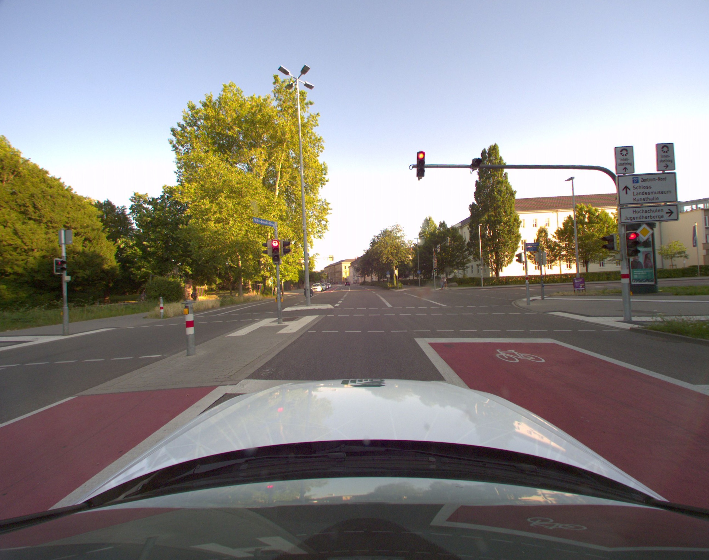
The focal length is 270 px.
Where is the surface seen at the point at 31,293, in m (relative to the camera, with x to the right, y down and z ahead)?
(-30.53, 1.37, 24.69)

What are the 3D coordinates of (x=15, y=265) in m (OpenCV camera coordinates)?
(-30.14, -1.14, 23.22)

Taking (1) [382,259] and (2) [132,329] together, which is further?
(1) [382,259]

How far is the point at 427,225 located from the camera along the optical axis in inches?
2155

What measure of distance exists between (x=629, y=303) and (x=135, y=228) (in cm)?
6549

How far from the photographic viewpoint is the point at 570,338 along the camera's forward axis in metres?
6.80

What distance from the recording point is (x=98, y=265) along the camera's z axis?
2792cm

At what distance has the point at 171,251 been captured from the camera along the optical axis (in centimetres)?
4259

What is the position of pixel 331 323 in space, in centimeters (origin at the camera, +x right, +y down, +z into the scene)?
(-103, 162, 972)

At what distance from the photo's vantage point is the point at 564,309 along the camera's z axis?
12.1m

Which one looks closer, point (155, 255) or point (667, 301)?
point (667, 301)

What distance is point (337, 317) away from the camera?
36.7ft

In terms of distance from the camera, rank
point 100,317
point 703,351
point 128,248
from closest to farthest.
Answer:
point 703,351, point 100,317, point 128,248

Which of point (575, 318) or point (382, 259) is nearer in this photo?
point (575, 318)

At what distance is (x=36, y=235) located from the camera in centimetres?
2437

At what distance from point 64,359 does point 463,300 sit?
1940cm

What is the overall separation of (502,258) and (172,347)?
4167 cm

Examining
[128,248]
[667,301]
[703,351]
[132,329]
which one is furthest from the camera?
[128,248]

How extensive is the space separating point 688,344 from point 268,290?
1460 inches

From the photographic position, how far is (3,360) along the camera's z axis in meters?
6.99

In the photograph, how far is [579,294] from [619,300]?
4863mm

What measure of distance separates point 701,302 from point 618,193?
781cm

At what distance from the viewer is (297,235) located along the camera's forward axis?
3965 centimetres
